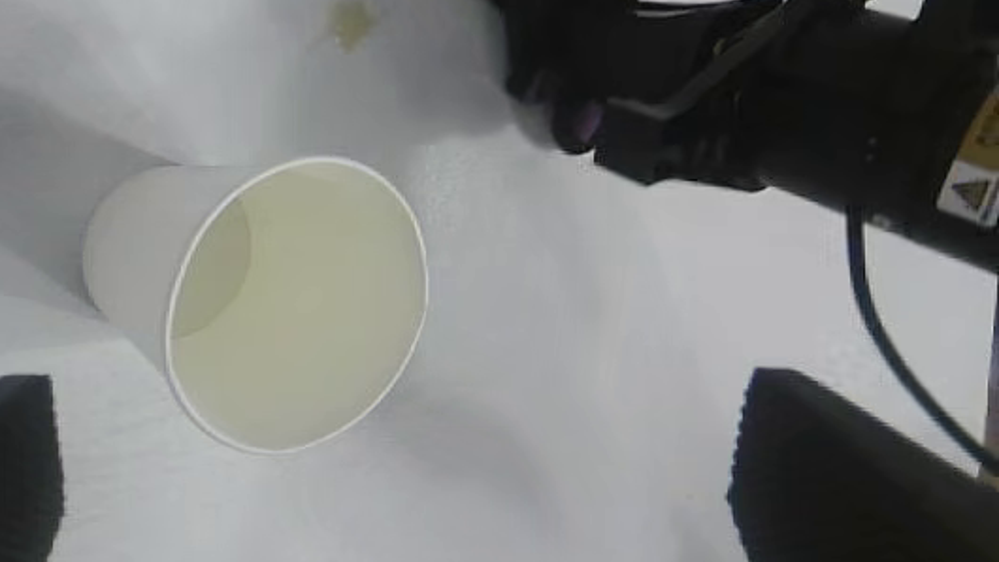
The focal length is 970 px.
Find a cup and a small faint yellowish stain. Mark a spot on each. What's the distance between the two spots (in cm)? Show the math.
Cup: at (272, 287), depth ≈ 28.3 cm
Small faint yellowish stain: at (351, 19), depth ≈ 30.6 cm
Gap across the image ≈ 8.5 cm
Depth gap = 30.6 - 28.3 = 2.3 cm
Straight-line distance = √(gap across the image² + depth gap²) = √(8.5² + 2.3²) = 8.8 cm
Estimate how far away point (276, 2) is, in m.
0.288
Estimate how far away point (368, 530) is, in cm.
33.8
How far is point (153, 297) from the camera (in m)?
0.198
